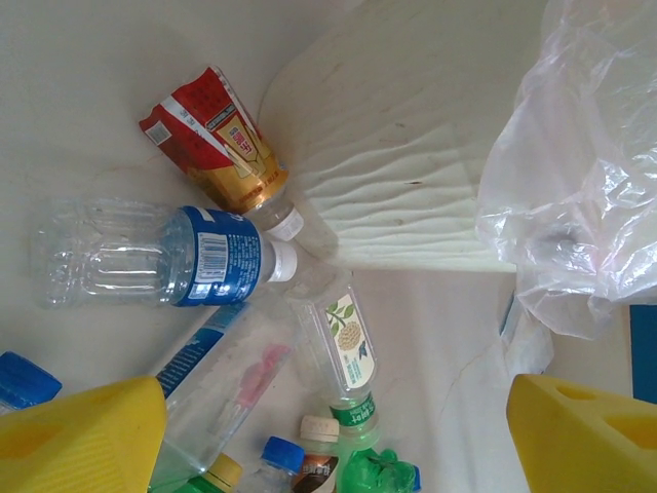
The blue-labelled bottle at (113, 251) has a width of 0.057 m.
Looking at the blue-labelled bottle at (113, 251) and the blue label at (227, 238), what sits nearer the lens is the blue-labelled bottle.
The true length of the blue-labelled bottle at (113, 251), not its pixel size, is 0.163 m.
